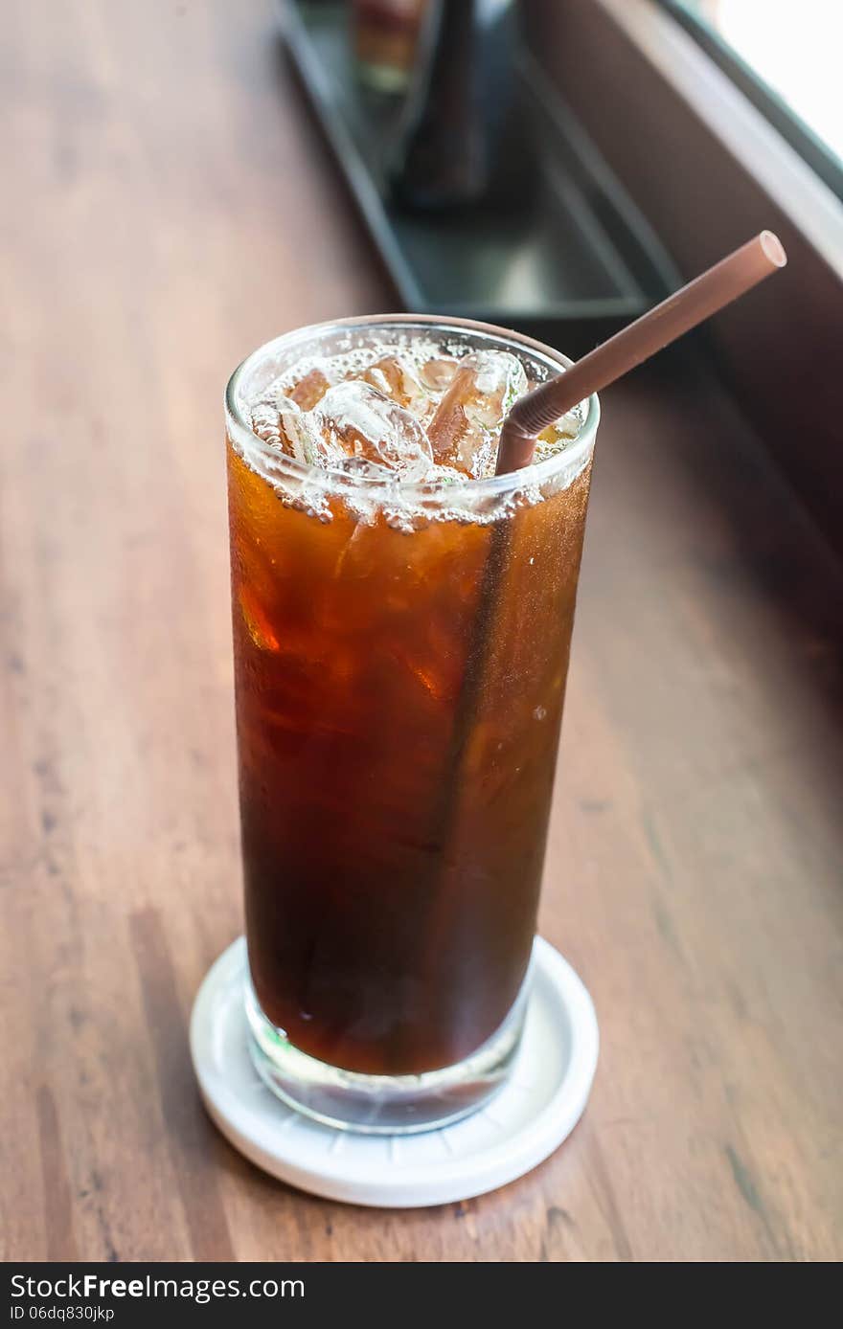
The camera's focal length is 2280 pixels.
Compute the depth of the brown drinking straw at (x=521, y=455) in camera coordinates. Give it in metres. approx. 0.444 m
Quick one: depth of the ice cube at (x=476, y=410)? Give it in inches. approx. 18.6 in
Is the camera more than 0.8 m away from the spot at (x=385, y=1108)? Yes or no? no
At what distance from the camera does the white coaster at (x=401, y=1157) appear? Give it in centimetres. approx. 51.0 cm
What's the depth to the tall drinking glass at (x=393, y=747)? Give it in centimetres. approx. 46.8 cm
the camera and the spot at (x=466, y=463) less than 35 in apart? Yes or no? yes
